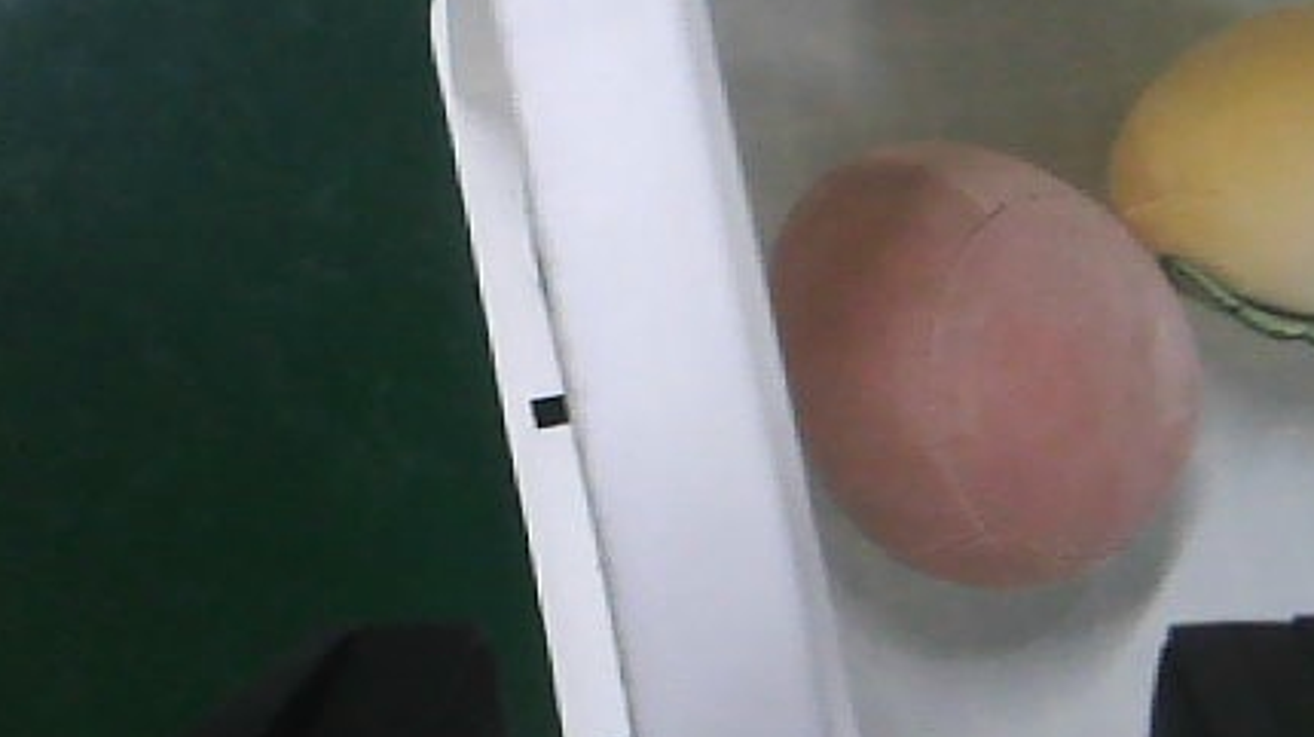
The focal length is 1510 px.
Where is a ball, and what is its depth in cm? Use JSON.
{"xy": [994, 371], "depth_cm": 24.6}
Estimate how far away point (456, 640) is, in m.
0.105
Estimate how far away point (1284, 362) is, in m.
0.355
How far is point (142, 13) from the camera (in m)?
0.323
